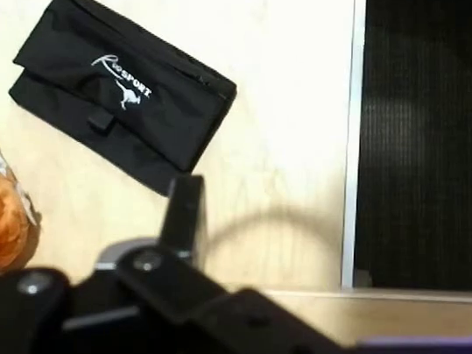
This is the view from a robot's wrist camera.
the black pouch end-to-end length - 0.167 m
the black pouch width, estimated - 0.104 m
